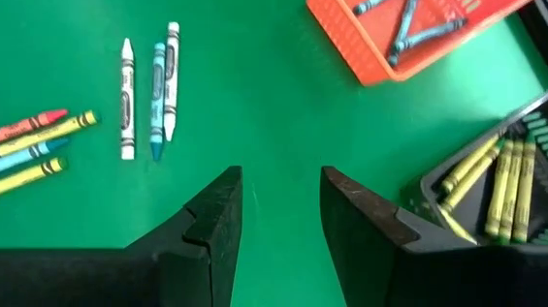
Query: to point at the black tray at column 475, row 204 how must the gripper move in left right and up down
(in meters) Reply in plain English.
Result: Slide 0.162 m right and 0.087 m down.
Query: Align with the white-and-blue crayon group at column 157, row 96: left or right? Reply in plain English.
Result: That's left.
Query: Checking: how far is the white-and-blue crayon group at column 157, row 96 from my camera right now? (in meters) Reply in plain English.
Result: Approximately 0.232 m.
Query: How far does the camera sit from the black tray at column 475, row 204? (in meters) Reply in plain English.
Result: The depth is 0.249 m.
